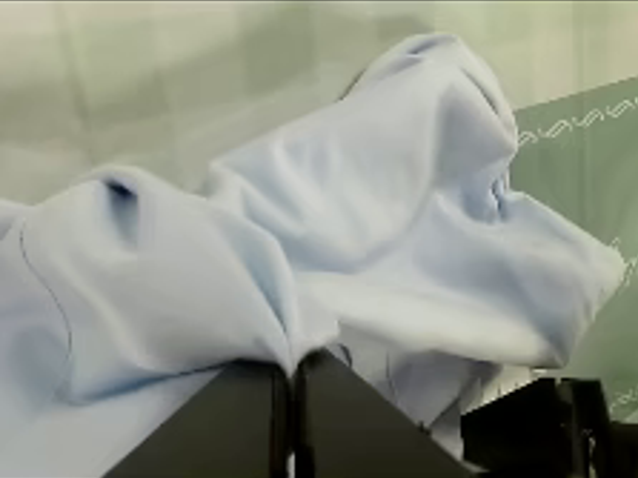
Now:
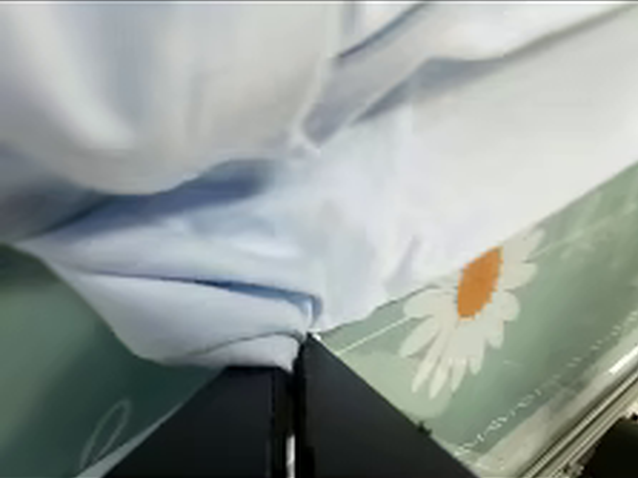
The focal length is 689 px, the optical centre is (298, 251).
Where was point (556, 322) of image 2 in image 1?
[607, 352]
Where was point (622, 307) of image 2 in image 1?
out of view
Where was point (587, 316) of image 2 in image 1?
out of view
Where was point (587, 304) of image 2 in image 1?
out of view
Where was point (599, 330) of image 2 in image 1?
out of view
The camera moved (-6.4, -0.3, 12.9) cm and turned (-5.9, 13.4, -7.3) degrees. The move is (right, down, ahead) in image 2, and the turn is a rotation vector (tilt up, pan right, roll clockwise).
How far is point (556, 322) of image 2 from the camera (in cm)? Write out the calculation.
Same point in image 1: (607, 352)
Lens distortion: small
Without the rotation = (607, 352) rotated by (5.9, -13.4, 7.3) degrees = (417, 301)
Parallax in x = 417 - 556 = -139 px
Pixels from centre = 417 - 298 = 119 px
Depth = (focal length · move right - pixels from centre · move ahead) / parallax = (689 · (-6.4) - 119 · 12.9) / (-139) = (-4409.6 - 1535.1) / (-139) = -5944.7 / (-139) = 42.8 cm
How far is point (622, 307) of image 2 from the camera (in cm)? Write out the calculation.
Same point in image 1: out of view, so can't triangulate
Depth ≈ 52.2 cm
